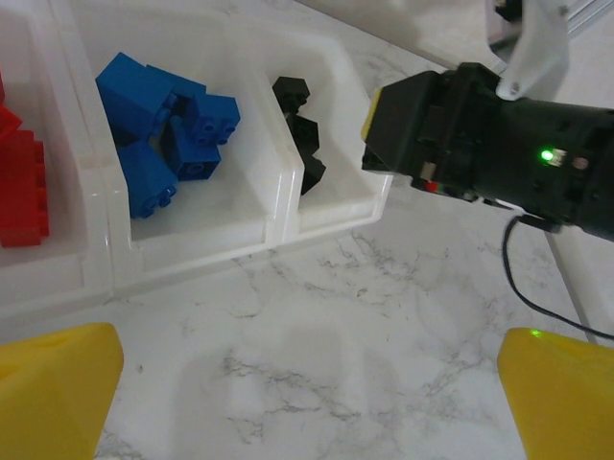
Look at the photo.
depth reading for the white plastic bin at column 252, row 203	273 millimeters
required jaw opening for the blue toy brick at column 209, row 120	42 millimeters
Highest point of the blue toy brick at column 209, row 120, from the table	67 millimeters
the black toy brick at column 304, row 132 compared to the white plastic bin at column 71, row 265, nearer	the white plastic bin
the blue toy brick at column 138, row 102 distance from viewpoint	237 millimeters
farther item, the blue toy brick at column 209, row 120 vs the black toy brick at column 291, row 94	the black toy brick
